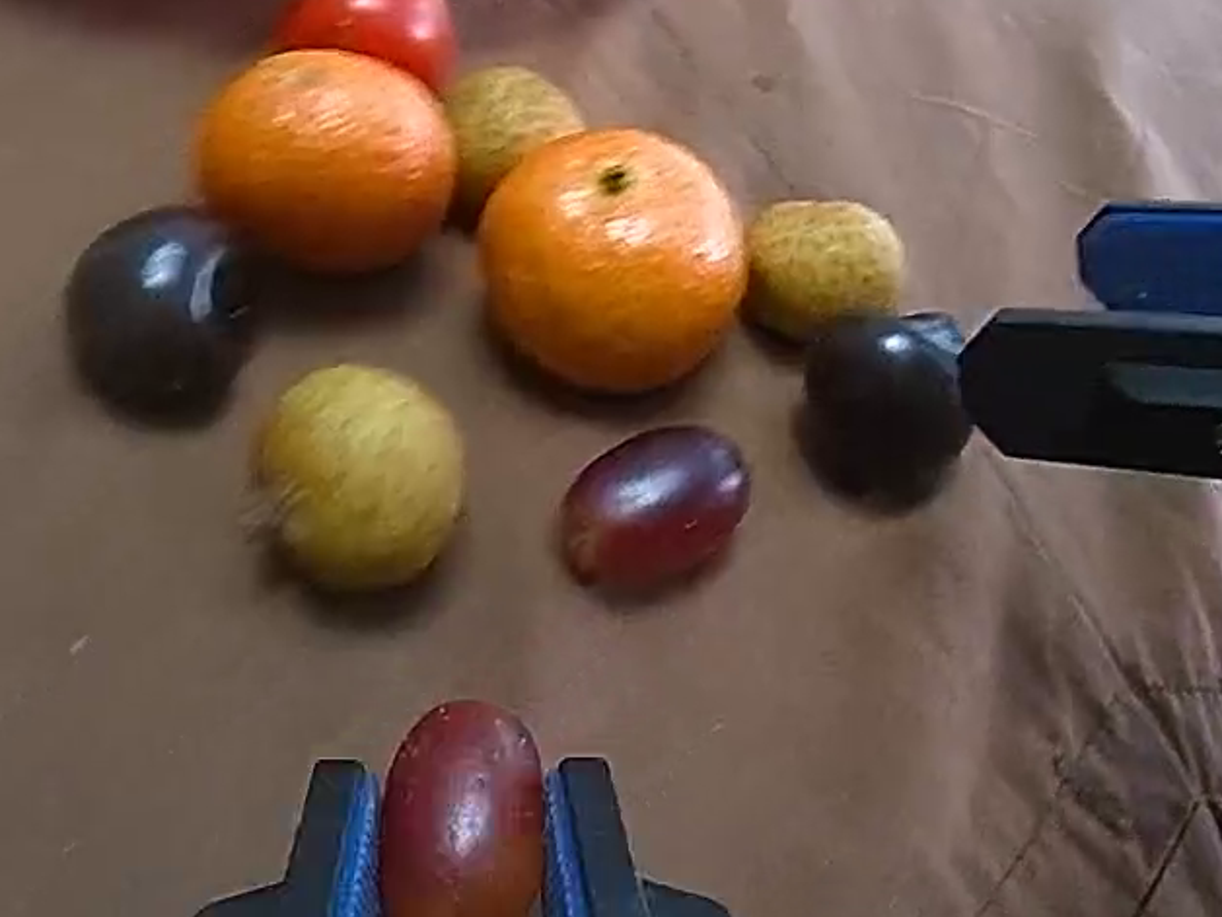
- Calculate the distance from the red tomato located at (370, 6) to the big orange located at (608, 244).
- around 6.8cm
- Is the big orange located at (608, 244)'s width bigger than 8cm? (Y/N)
- N
- How much distance separates the camera from the big orange located at (608, 244)?
- around 16.1cm
- Work out how far the red tomato located at (370, 6) is from the camera's viewpoint.
- around 19.3cm
